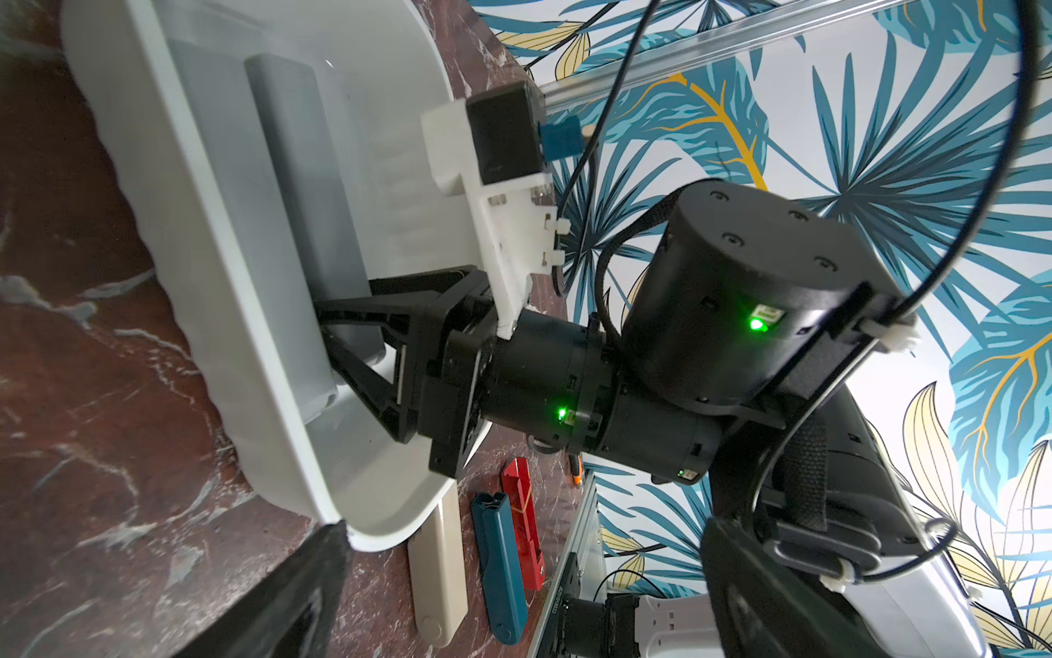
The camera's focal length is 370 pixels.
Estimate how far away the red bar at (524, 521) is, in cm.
40.1
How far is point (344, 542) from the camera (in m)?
0.093
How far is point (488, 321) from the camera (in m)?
0.155
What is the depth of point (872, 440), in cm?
16.6
